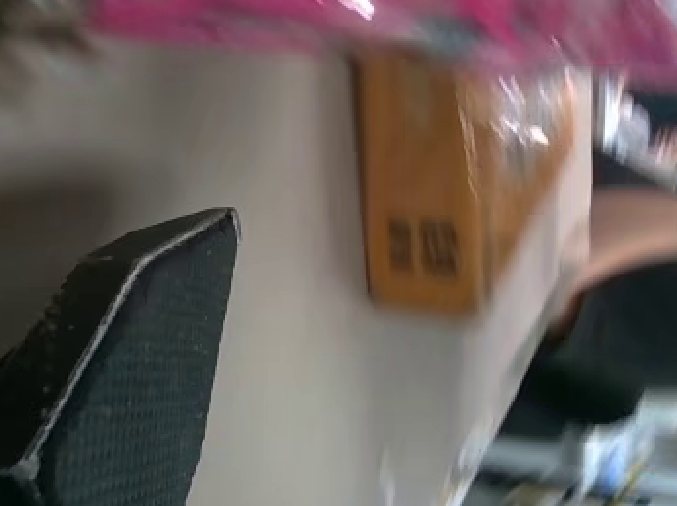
For the point at (447, 178) and the point at (147, 178), whose distance to the camera is larger? Tell me briefly.
Answer: The point at (447, 178) is deeper.
The point at (580, 348) and the point at (114, 376): which one is nearer to the camera? Tell me briefly.
Answer: Pretty sure it's the point at (114, 376).
What depth does the camera see the point at (81, 288) at? Tell me briefly.
Answer: It's about 6.9 centimetres away.
depth from camera for the point at (239, 127)
Tell me briefly.
Answer: It's 11.4 centimetres away.
Give the depth of the point at (415, 233) relative to the camera. Tell me briefly.
Answer: 17.4 centimetres from the camera.
